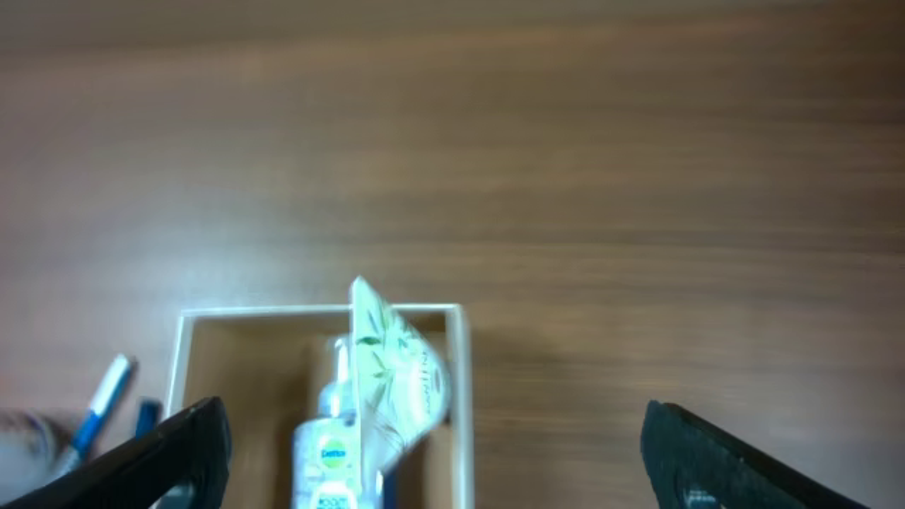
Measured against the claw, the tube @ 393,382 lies left.
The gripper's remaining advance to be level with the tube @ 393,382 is 9.7cm.
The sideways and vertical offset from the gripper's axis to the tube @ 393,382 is 2.6cm left and 7.2cm down.
